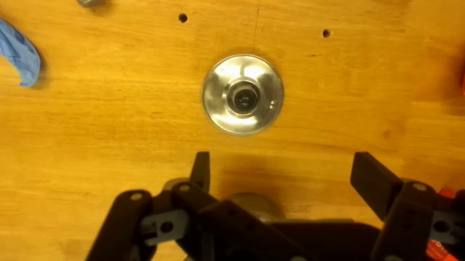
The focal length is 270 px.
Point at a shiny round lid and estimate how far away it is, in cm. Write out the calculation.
Location: (242, 91)
Edges: (206, 113), (279, 76)
Size in pixels = √((279 - 206)² + (113 - 76)²) = 82 px
True size ≈ 9.3 cm
Distance from the camera = focal length × true size / size in pixels = 270 × 9.3 / 82 = 30.6 cm
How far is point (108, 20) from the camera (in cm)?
28.5
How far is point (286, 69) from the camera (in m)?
0.307
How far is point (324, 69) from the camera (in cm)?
30.9
